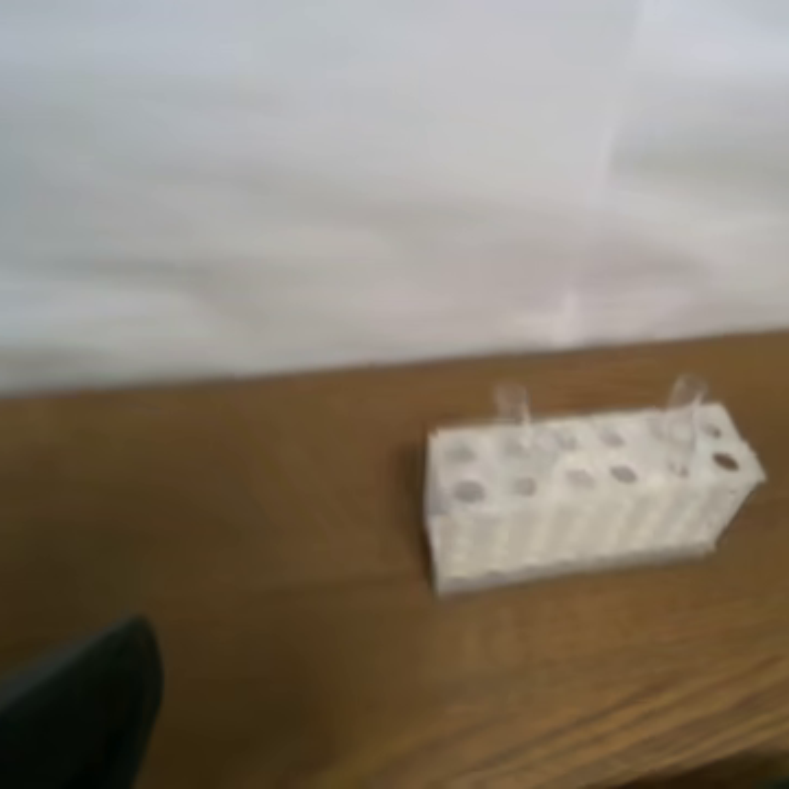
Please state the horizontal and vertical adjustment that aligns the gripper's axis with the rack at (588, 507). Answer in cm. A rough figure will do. right: 3 centimeters and down: 14 centimeters
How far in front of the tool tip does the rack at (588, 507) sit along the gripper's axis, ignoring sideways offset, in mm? 236 millimeters
